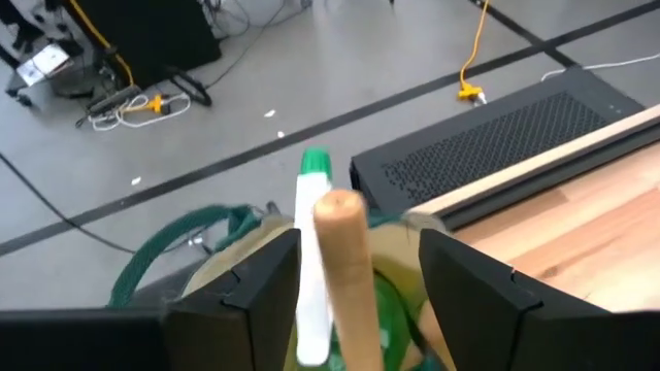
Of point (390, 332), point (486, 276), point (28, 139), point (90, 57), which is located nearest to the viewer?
point (486, 276)

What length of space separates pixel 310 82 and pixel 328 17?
2.277 ft

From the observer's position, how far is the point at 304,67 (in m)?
1.968

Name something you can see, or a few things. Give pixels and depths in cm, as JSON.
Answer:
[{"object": "green-topped spray bottle", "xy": [315, 175], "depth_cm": 16.0}, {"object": "black box", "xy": [495, 145], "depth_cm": 57.7}, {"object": "wooden tool handle", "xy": [340, 269], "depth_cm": 10.8}]

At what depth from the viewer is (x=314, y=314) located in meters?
0.144

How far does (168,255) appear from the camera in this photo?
1.336 meters

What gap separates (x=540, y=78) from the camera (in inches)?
64.94

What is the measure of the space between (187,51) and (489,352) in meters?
2.284

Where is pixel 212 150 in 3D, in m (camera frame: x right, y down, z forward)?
(-0.597, -0.187, 1.662)

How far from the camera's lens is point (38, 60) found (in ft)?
6.873

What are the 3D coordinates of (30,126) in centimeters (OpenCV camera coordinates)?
(-182.4, -37.5, 199.3)

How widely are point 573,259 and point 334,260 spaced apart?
0.280 metres

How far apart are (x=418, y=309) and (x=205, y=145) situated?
1.700 metres

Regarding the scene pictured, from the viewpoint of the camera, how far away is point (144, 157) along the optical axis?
1705 millimetres

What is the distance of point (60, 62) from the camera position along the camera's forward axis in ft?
6.782

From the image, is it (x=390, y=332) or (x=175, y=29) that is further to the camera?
(x=175, y=29)

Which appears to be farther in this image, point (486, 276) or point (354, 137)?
point (354, 137)

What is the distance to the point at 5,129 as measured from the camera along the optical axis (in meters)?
2.001
